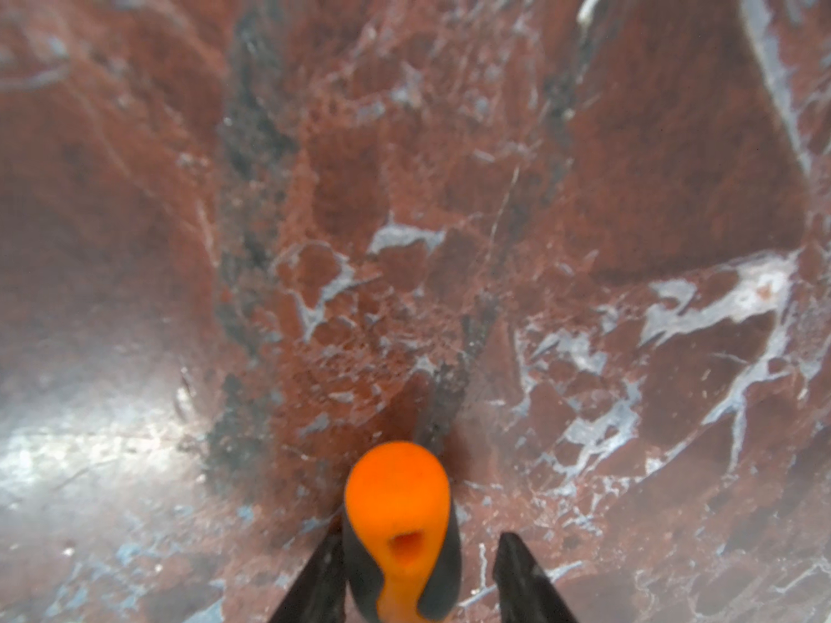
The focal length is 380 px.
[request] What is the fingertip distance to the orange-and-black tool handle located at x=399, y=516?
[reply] 29 mm from the fingertips.
